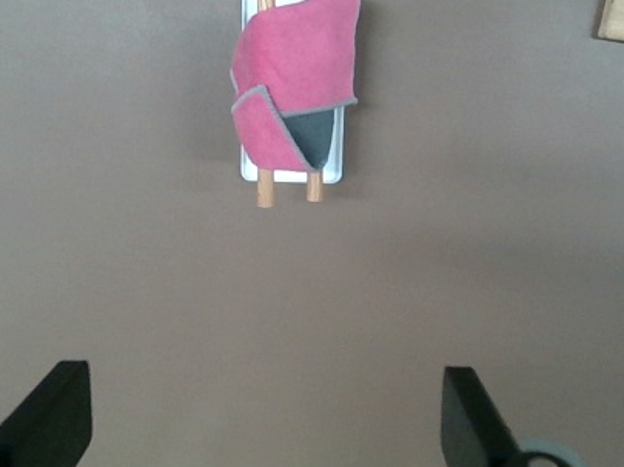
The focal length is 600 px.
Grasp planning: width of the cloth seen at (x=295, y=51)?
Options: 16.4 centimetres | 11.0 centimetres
11.0 centimetres
